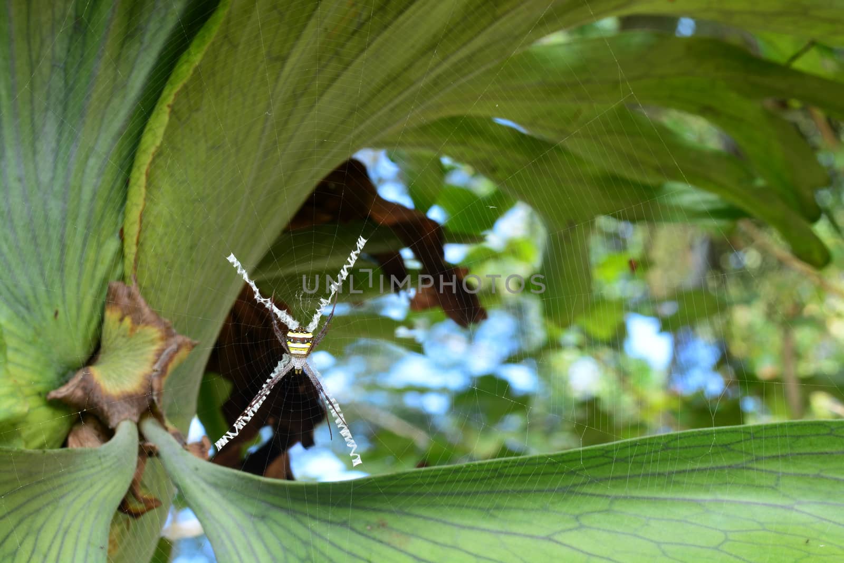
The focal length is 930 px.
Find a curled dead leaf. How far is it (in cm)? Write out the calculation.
Pixel: (126, 361)
Endpoints: (99, 419), (150, 309)
Apparent span = sqrt((150 - 99)^2 + (419 - 309)^2) = 121 px
Real span ≈ 3.7 cm
Depth = focal length * real span / apparent span = 930 * 3.7 / 121 = 28.4 cm
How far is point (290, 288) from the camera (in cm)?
40.3
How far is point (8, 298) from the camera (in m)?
0.266
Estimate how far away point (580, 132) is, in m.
0.422
